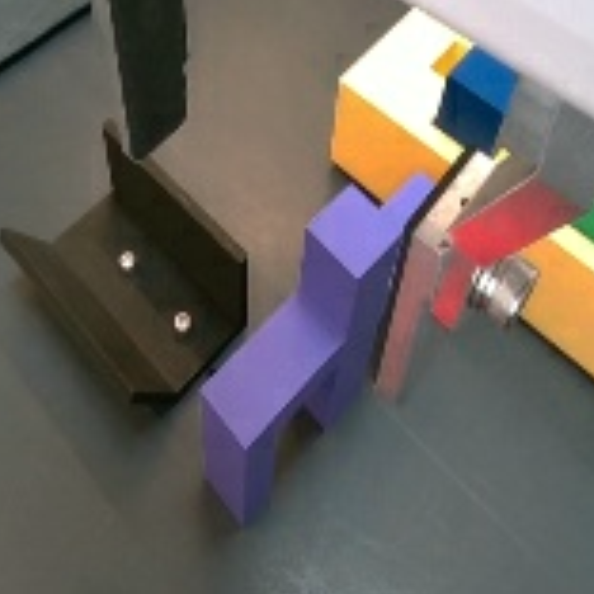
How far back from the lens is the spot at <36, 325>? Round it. Maybe 34 cm.
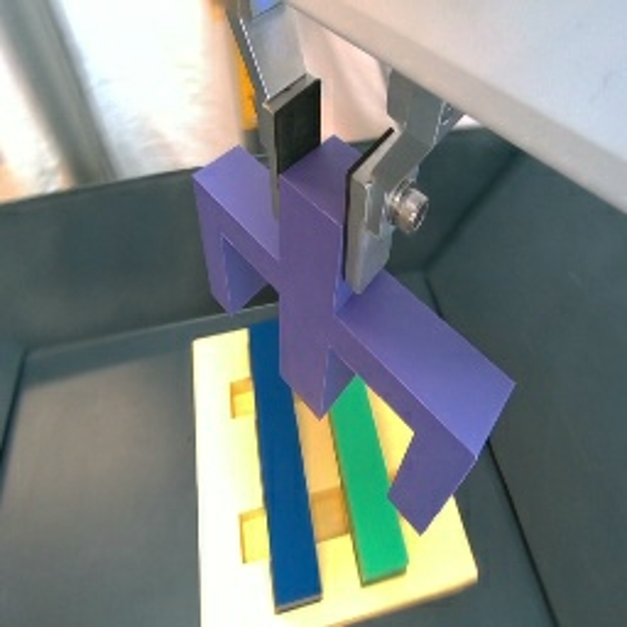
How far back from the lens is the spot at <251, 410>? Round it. Maybe 40 cm.
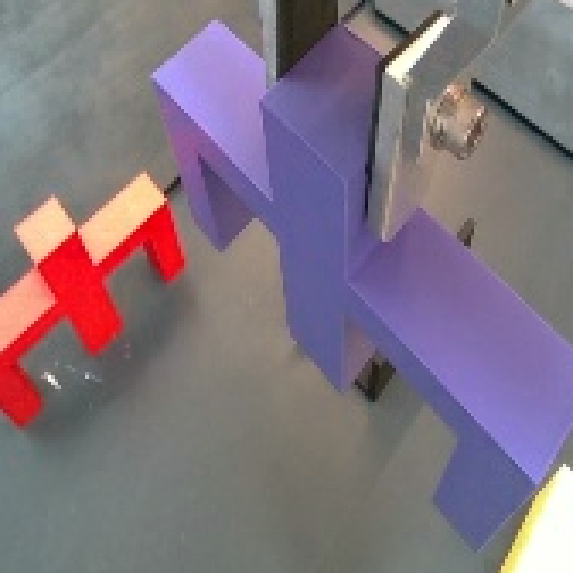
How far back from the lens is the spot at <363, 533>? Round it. Maybe 36 cm.
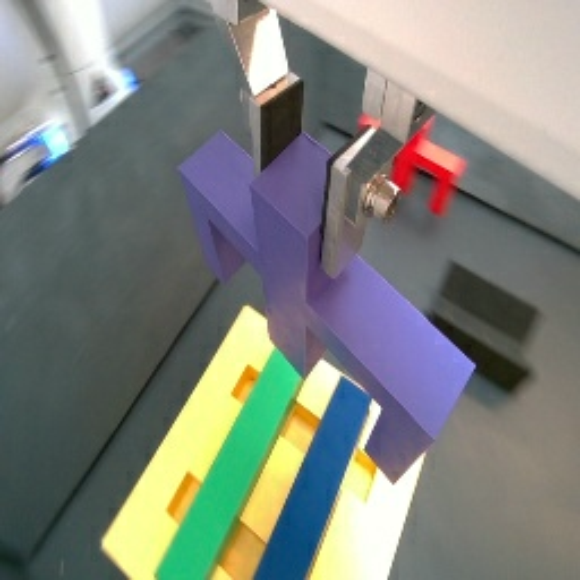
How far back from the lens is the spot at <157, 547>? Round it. Maybe 32 cm.
